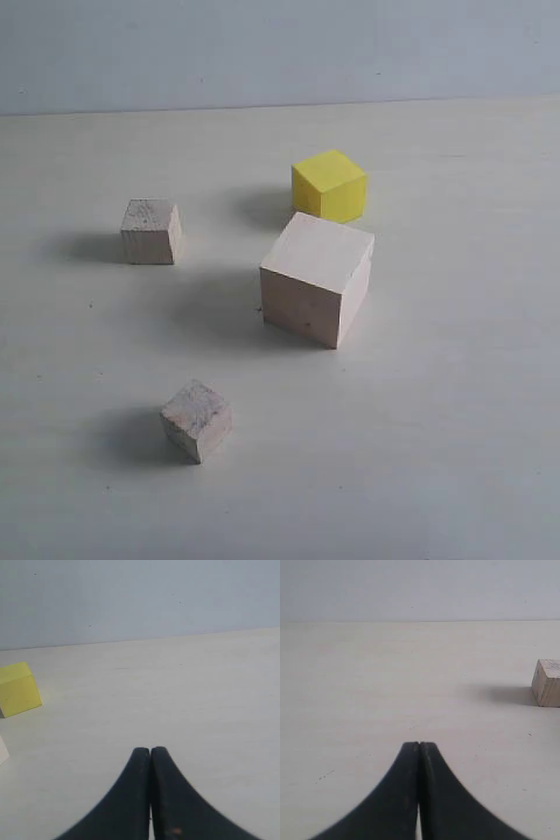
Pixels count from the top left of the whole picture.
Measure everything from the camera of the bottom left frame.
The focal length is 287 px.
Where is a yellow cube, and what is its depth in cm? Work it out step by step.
Pixel: (16, 689)
Edge pixels: (7, 665), (23, 711)
Size in pixels = sqrt((23 - 7)^2 + (711 - 665)^2) = 49 px
Actual size ≈ 8.0 cm
Distance from the camera = focal length * actual size / size in pixels = 287 * 8.0 / 49 = 46.9 cm
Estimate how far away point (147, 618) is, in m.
0.67
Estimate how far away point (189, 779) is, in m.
0.34
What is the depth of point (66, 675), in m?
0.57
